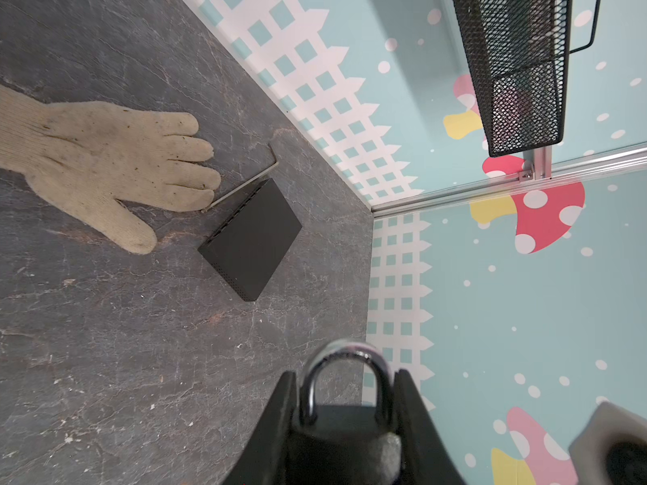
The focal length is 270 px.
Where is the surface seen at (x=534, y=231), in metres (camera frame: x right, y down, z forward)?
(0.486, -0.024, 0.592)

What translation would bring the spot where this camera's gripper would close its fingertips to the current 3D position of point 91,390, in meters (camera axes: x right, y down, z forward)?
(-0.218, 0.080, 0.174)

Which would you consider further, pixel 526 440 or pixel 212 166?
pixel 526 440

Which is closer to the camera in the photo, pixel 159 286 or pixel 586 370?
pixel 159 286

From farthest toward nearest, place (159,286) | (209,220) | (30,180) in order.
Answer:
(209,220), (159,286), (30,180)

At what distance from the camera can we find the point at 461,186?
0.708m

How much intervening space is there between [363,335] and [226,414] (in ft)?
1.258

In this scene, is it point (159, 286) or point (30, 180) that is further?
point (159, 286)

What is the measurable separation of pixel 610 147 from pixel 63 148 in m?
0.897

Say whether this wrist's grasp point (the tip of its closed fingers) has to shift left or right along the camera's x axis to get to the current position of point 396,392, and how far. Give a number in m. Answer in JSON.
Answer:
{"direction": "right", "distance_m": 0.017}

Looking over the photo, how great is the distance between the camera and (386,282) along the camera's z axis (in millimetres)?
764

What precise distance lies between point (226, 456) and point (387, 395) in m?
0.382

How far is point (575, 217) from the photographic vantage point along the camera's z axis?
55.3 cm

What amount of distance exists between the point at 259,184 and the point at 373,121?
11.55 inches

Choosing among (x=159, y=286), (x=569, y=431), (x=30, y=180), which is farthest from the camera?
(x=569, y=431)

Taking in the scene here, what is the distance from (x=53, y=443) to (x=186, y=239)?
0.200 meters

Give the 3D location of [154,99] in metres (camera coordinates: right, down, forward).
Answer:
(-0.205, -0.164, 0.339)

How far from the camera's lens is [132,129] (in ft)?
1.008

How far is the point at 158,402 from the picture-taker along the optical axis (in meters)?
0.310

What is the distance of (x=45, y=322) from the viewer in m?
0.250

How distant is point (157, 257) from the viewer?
324mm

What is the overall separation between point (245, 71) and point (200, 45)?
3.11 inches

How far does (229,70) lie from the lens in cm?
43.6

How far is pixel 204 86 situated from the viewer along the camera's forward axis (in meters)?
0.397

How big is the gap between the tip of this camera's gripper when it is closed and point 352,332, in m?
0.566

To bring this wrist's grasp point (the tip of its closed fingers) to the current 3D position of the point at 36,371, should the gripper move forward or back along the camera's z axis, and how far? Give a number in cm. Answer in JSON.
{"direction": "forward", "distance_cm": 14.8}

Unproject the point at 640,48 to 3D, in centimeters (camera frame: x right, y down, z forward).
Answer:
(48.8, -27.9, 37.6)
